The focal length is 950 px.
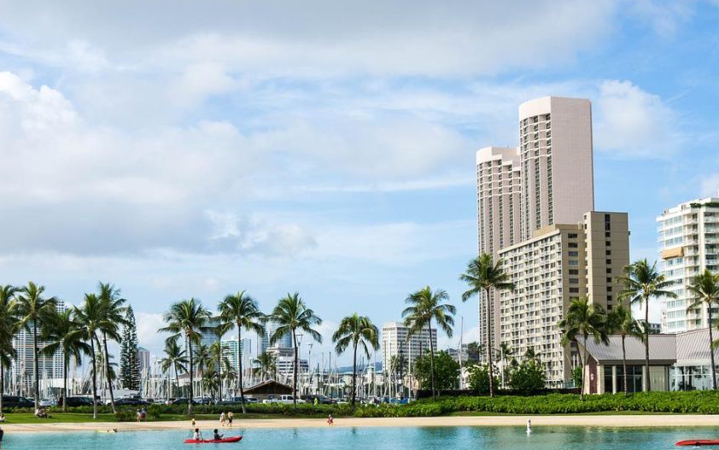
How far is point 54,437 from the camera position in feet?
233

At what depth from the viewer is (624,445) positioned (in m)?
56.5

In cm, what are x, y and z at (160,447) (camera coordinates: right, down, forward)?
(-1316, 1468, 6158)

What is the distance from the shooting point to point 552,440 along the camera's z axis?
207 ft

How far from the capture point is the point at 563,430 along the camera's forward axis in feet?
244

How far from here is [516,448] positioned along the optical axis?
55.5 metres

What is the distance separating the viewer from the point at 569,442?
6001 centimetres

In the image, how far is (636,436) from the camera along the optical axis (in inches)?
2539

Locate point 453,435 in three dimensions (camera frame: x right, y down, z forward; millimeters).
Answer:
(7169, 15997, 71074)

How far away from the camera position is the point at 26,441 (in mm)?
65912

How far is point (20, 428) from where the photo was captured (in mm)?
77734

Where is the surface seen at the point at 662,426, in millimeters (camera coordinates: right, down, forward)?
(23974, 16007, 74250)
